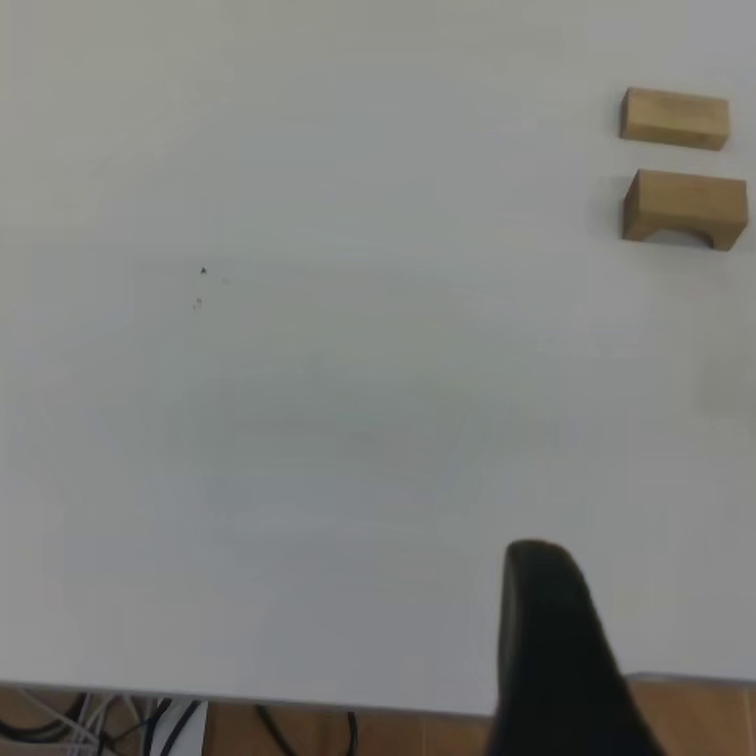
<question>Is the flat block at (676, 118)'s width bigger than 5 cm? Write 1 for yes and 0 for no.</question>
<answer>0</answer>
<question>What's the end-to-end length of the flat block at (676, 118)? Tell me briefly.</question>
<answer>Around 6.2 cm long.</answer>
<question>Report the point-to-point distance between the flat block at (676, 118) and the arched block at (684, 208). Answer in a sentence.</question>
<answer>I'd say 7.9 cm.</answer>
